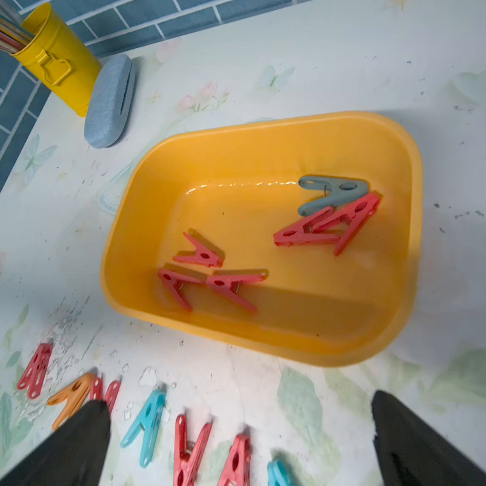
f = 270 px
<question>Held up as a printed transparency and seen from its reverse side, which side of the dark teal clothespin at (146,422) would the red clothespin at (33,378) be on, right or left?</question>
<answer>right</answer>
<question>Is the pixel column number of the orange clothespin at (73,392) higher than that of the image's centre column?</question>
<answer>no</answer>
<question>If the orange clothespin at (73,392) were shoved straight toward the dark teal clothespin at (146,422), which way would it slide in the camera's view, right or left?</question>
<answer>right</answer>
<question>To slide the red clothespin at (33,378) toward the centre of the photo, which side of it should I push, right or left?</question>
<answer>left</answer>
